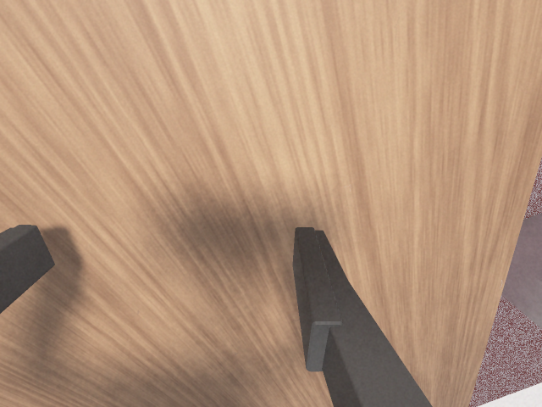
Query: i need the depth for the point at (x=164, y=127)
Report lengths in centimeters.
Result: 9.3 centimetres
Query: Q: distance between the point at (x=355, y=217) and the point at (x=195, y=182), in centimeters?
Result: 8.2 centimetres
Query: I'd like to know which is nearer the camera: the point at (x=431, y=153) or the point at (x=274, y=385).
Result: the point at (x=431, y=153)
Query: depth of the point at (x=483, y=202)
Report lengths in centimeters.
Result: 14.4 centimetres
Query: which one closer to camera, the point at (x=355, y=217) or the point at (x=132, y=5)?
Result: the point at (x=132, y=5)
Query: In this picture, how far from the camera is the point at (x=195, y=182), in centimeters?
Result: 10.6 centimetres
